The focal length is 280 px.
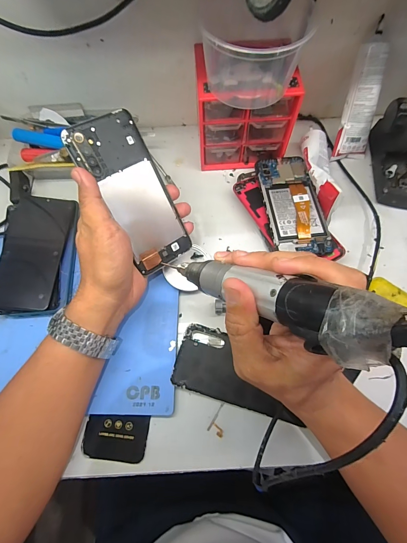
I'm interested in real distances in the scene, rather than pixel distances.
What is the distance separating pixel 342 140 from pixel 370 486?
0.415 metres

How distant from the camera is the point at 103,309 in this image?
10.42 inches

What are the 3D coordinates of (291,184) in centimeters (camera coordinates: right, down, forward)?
(12.3, -12.1, 39.1)

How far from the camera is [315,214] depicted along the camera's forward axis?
0.369 metres

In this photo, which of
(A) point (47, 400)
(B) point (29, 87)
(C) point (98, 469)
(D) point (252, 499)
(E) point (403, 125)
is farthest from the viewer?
(D) point (252, 499)

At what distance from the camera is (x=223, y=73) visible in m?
0.333

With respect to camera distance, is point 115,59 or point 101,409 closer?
point 101,409

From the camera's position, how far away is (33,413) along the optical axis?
24.4 centimetres

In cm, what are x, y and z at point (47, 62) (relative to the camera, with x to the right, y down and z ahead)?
(-20.4, -27.4, 36.7)

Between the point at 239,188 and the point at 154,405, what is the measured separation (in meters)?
0.299

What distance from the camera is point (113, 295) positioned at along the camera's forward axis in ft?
0.863

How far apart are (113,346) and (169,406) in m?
0.090

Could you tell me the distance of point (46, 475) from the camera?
253 millimetres

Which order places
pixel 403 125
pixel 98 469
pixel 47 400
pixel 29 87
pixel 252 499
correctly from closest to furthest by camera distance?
pixel 47 400 < pixel 98 469 < pixel 403 125 < pixel 29 87 < pixel 252 499

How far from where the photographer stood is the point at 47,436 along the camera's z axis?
24.9cm

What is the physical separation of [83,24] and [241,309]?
0.372 m

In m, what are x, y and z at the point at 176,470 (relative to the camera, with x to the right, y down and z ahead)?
(-0.028, 0.205, 0.290)

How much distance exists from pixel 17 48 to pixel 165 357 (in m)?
0.421

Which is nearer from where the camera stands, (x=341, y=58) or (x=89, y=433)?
(x=89, y=433)

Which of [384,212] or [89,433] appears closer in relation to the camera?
[89,433]

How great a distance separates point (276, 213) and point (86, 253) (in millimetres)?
240

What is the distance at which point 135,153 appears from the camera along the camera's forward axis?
289mm

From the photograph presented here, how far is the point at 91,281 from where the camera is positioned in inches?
10.07
